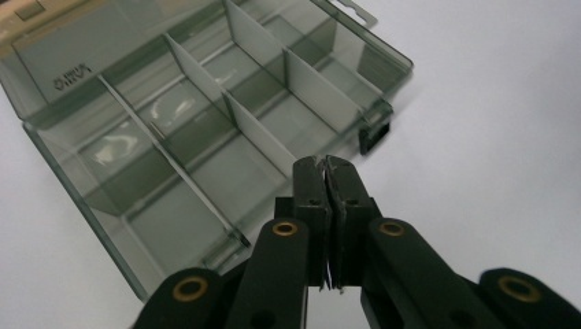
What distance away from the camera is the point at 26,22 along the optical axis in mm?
243

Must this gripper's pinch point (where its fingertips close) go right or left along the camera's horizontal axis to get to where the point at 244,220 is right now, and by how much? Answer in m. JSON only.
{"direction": "left", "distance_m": 0.032}

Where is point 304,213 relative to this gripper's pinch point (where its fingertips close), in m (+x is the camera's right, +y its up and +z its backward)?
(-0.006, -0.005, 0.038)

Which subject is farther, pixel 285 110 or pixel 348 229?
pixel 285 110

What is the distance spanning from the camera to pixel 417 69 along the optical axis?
0.230 meters

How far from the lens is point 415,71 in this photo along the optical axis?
0.750 feet

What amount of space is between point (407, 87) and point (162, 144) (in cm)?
17.6

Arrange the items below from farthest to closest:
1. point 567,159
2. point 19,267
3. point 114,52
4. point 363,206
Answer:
point 114,52, point 567,159, point 19,267, point 363,206

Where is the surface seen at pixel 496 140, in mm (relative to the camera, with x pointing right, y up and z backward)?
(144, 17, -206)

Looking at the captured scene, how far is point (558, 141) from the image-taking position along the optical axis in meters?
0.206

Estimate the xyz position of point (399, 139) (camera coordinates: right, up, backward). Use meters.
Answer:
(0.076, 0.018, -0.207)

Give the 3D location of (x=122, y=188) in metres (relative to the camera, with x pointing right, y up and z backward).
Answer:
(-0.092, -0.013, -0.163)

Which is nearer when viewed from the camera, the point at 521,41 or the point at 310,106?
the point at 310,106

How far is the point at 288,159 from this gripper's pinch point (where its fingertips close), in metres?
0.054

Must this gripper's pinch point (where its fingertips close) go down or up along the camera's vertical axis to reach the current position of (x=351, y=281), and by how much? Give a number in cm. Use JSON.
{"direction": "down", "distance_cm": 2.4}

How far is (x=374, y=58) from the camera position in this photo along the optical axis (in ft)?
0.654

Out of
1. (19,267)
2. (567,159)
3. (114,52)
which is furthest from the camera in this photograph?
(114,52)

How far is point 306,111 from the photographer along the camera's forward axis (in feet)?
0.698

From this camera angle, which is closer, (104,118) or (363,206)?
(363,206)

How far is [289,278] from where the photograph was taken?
0.181 feet

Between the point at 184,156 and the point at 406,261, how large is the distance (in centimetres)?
15.6

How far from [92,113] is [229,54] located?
108mm

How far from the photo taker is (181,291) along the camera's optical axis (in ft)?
0.186

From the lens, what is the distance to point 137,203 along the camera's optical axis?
185 mm

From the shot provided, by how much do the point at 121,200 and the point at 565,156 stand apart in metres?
0.287

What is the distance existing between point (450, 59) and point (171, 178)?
22.6 centimetres

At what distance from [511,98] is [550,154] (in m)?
0.048
